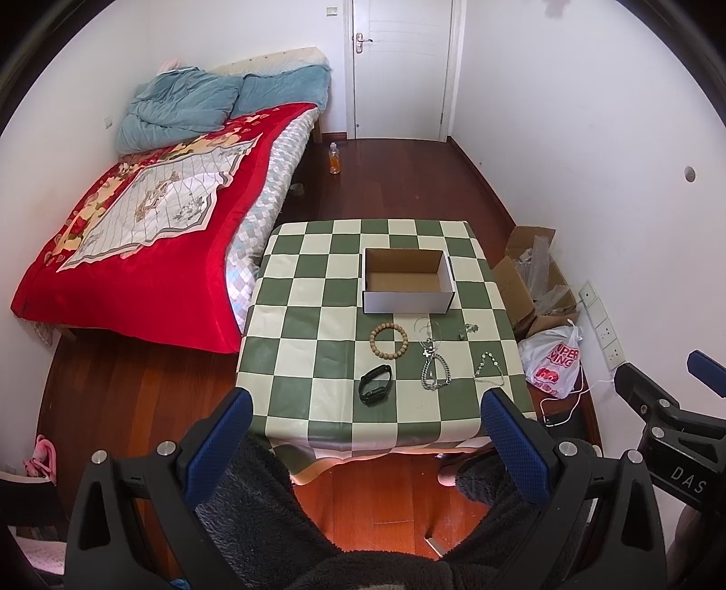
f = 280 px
Input: Camera-to-open cardboard box @ (409,282) range?
[A] 153.1 cm [B] 39.4 cm [C] 62.0 cm [D] 97.4 cm
Output: [C] 62.0 cm
Input: Check whether the distance from the camera to the black wristband @ (375,384) is below 20 cm.
[A] No [B] Yes
Output: [A] No
Input: How much distance separates the camera from the bed @ (150,236)?
[A] 44.7 cm [B] 29.7 cm [C] 67.3 cm
Output: [C] 67.3 cm
Input: Now find how far the black wristband @ (375,384) is from the bed @ (150,236).
[A] 81.7 cm [B] 23.9 cm [C] 44.1 cm [D] 151.0 cm
Output: [A] 81.7 cm
Input: depth from camera for the spot at (185,300)
[A] 95.3 cm [B] 63.8 cm [C] 42.7 cm [D] 142.5 cm
Output: [B] 63.8 cm
